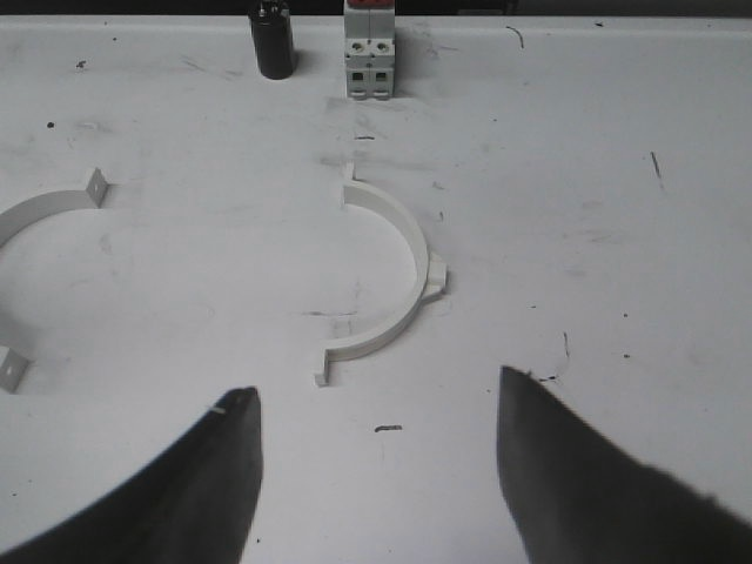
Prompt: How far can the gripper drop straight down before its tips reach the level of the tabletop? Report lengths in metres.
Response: 0.209 m

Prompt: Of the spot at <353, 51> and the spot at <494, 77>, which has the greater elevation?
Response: the spot at <353, 51>

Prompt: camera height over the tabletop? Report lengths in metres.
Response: 0.326 m

